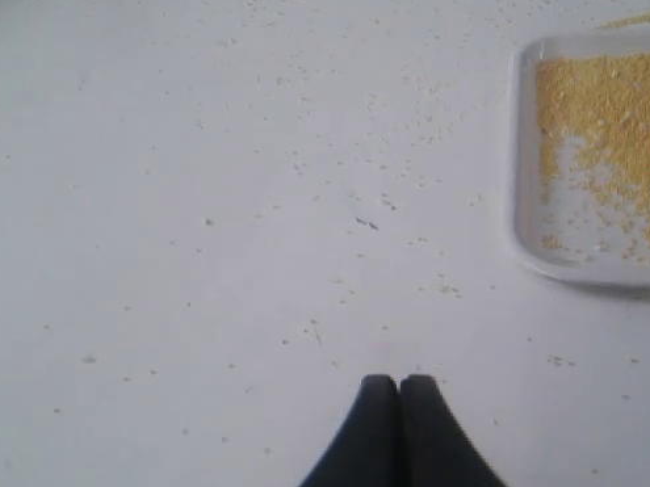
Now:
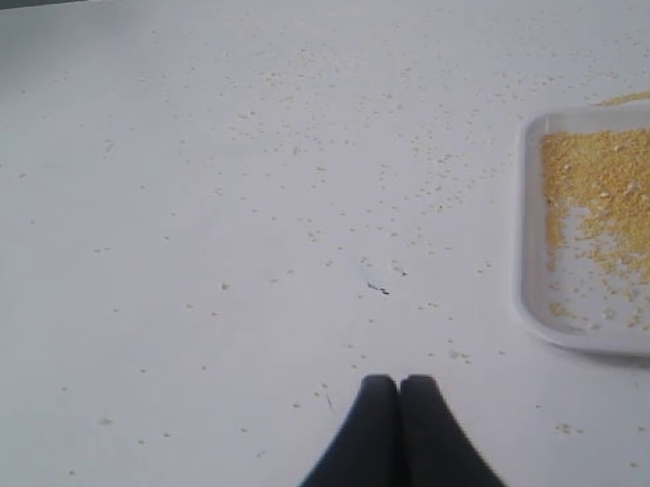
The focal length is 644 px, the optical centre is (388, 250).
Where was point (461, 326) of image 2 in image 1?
[452, 260]
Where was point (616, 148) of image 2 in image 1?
[613, 75]
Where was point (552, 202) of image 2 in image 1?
[546, 132]
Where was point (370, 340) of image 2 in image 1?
[359, 276]
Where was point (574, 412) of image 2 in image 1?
[566, 345]
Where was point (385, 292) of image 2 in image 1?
[374, 226]
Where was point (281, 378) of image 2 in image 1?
[268, 315]
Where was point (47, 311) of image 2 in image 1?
[25, 249]
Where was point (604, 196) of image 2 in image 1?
[600, 124]
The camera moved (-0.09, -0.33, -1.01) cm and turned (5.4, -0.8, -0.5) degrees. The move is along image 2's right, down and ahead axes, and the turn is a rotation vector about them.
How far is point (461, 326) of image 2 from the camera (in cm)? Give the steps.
In image 1: (452, 260)
Lens distortion: small
Without the rotation = (452, 260) rotated by (-5.4, 0.8, 0.5) degrees = (461, 322)
Shift in y = 322 - 326 = -4 px, too small to triangulate
Depth ~ 31.0 cm
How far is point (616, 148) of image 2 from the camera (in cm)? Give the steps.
In image 1: (613, 75)
Lens distortion: small
Without the rotation = (613, 75) rotated by (-5.4, 0.8, 0.5) degrees = (620, 140)
Shift in y = 140 - 148 = -8 px, too small to triangulate
Depth ~ 39.1 cm
